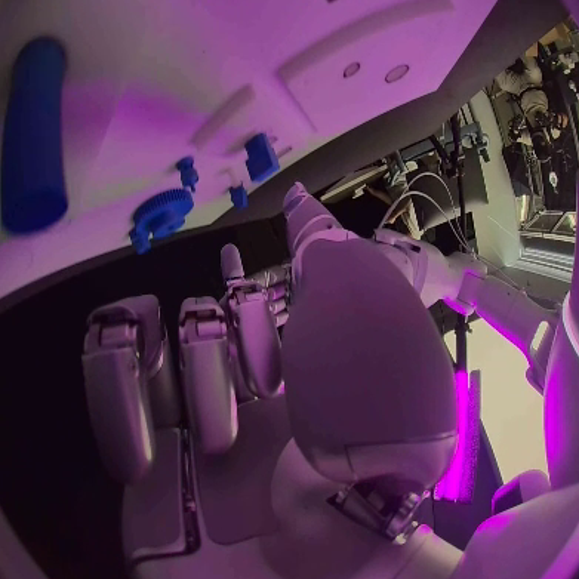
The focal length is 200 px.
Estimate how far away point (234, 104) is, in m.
0.099
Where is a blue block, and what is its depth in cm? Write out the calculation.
Location: (262, 160)
Endpoints: (250, 141), (268, 177)
Size in pixels = √((268 - 250)² + (177 - 141)²) = 40 px
Real size ≈ 2.9 cm
Distance from the camera = focal length × real size / size in pixels = 200 × 2.9 / 40 = 14.5 cm
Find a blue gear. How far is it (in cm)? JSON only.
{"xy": [162, 215], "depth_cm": 16.0}
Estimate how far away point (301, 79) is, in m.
0.095
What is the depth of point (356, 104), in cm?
14.9
